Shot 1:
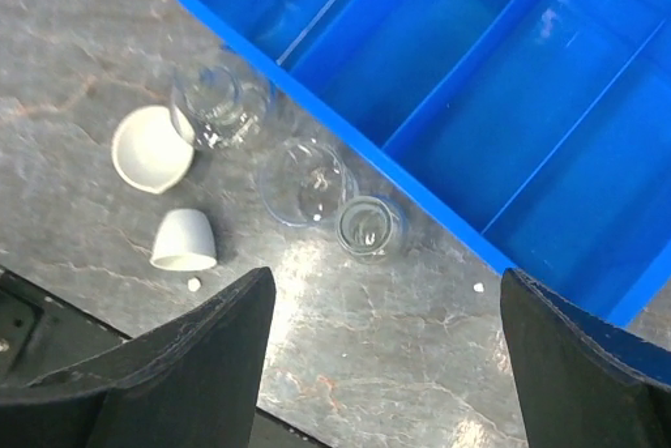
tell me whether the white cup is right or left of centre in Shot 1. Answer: Left.
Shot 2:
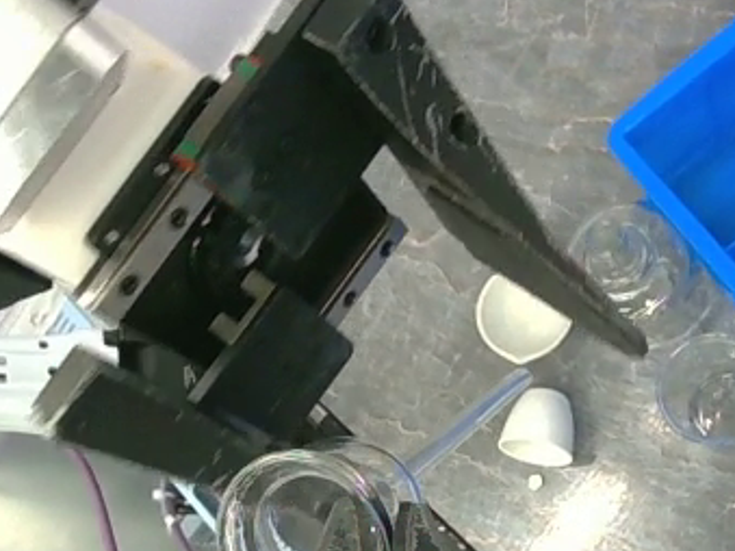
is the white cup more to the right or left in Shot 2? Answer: Right.
